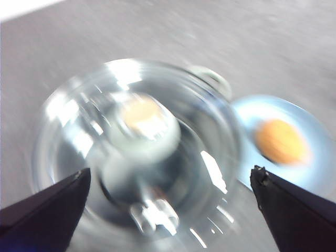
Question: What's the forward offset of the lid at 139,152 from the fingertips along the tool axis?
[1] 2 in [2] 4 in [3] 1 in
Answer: 2

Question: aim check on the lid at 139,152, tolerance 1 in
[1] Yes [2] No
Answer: 2

